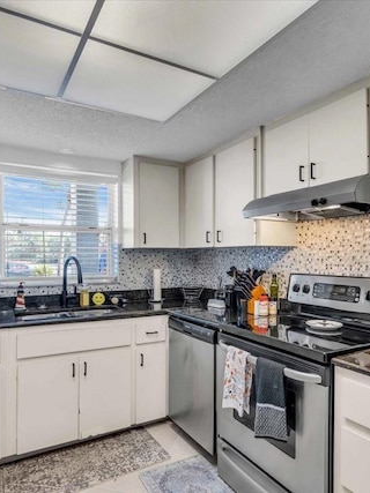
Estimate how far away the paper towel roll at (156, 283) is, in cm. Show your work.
Edge pixels: (157, 268), (157, 302)
Physical size ≈ 32.1 cm
Size in pixels = 302 - 268 = 34 px
Focal length ≈ 350 px
Distance from the camera = focal length · physical size / size in pixels = 350 · 32.1 / 34 = 330.4 cm
